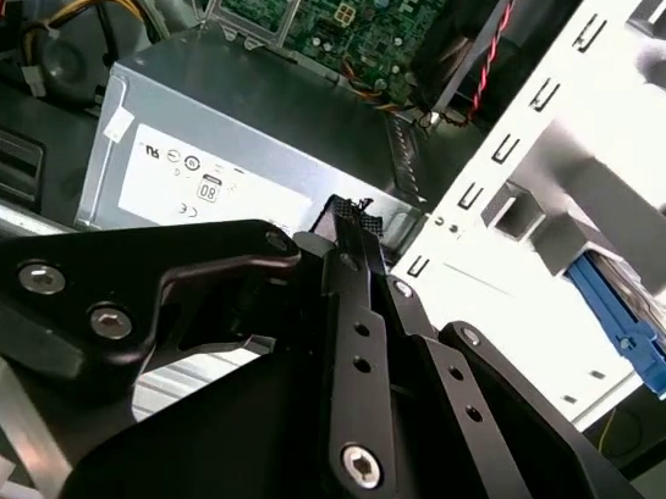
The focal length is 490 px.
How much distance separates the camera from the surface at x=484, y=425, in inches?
About 3.2 in.
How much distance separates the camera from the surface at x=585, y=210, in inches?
About 13.2 in.
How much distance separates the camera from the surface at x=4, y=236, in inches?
About 8.5 in.
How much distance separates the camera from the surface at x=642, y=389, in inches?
About 58.2 in.
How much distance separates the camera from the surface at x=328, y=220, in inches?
About 6.2 in.
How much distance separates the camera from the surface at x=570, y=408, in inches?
About 19.6 in.
